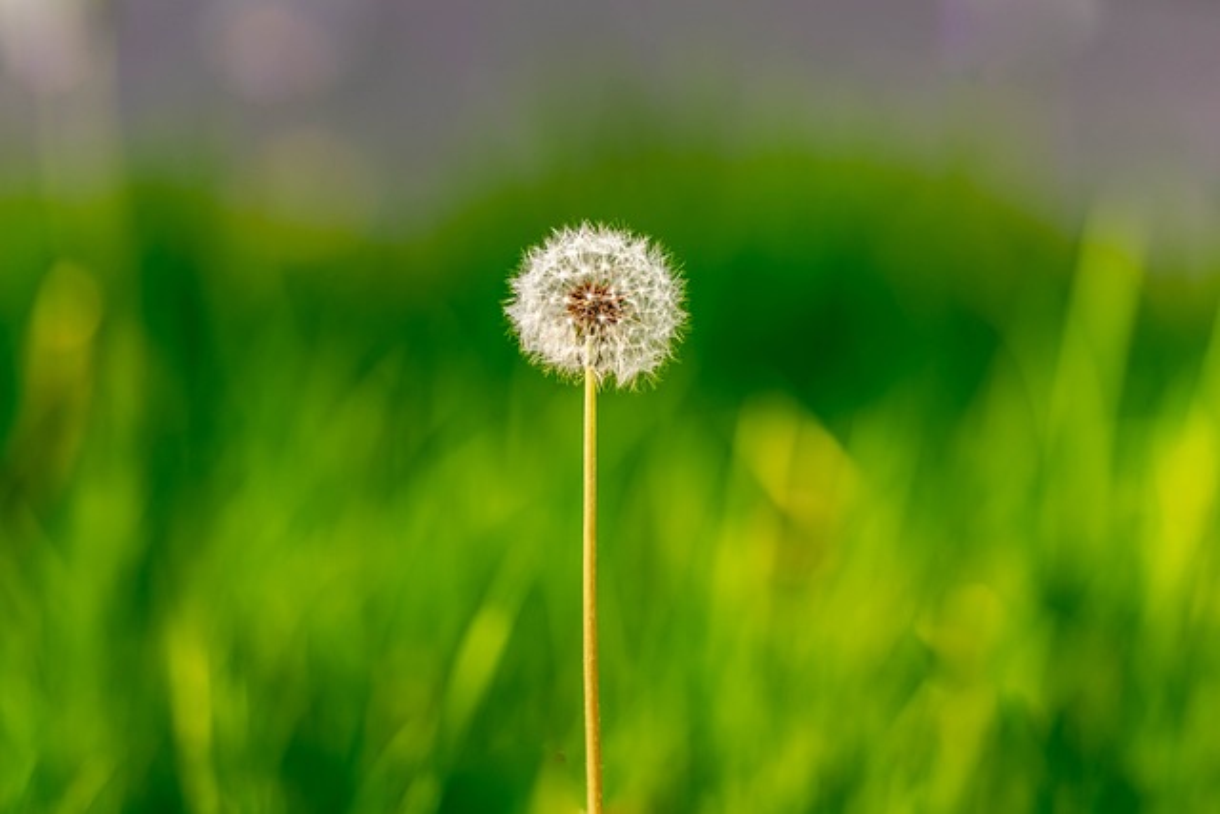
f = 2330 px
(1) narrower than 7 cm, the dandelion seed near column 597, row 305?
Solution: Yes.
